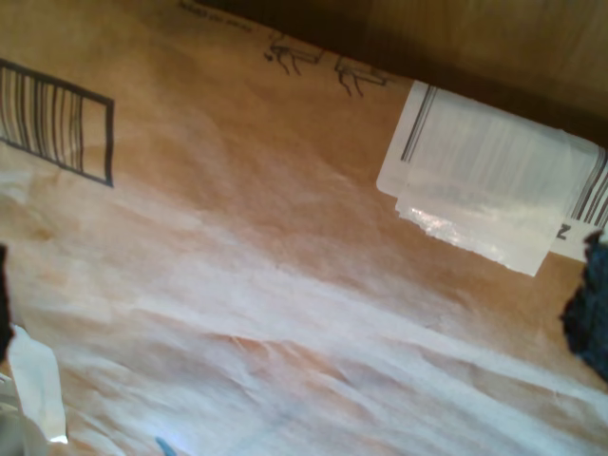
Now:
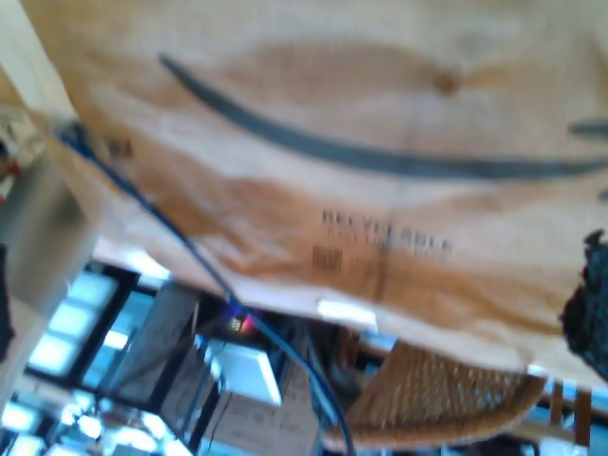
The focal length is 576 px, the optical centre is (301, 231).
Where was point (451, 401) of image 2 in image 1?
out of view
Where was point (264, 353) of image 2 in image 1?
out of view
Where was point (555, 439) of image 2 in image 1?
out of view
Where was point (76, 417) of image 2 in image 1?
out of view
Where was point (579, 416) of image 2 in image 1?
out of view
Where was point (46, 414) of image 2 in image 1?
out of view
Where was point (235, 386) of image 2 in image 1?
out of view
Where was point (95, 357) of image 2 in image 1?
out of view
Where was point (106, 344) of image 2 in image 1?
out of view
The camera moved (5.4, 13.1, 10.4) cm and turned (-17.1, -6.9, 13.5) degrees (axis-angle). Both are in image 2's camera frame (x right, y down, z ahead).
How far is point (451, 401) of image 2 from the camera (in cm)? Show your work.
Match in image 1: out of view, so can't triangulate
Depth by eye ≈ 123.3 cm
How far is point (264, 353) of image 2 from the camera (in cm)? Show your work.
Match in image 1: out of view, so can't triangulate
Depth by eye ≈ 170.1 cm
